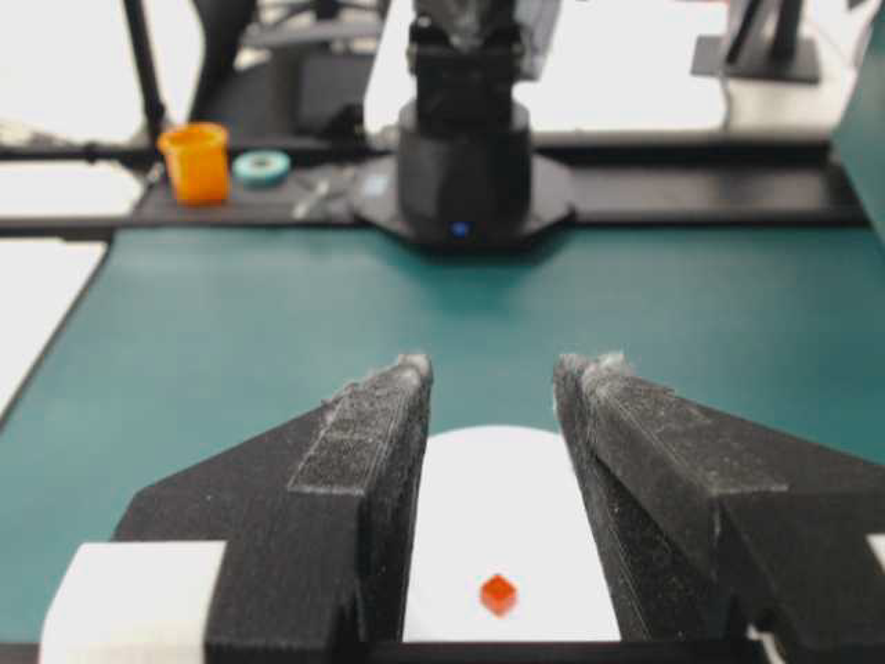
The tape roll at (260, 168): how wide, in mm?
I'd say 50 millimetres.
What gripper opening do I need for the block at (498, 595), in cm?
Approximately 1.8 centimetres.
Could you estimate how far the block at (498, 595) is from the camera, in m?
I'd estimate 0.428 metres.
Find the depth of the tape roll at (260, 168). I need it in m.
Maybe 0.796 metres.
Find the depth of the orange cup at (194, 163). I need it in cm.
The orange cup at (194, 163) sits about 73.9 centimetres away.
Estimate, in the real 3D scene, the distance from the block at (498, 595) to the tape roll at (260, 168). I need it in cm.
It's about 49.6 centimetres.
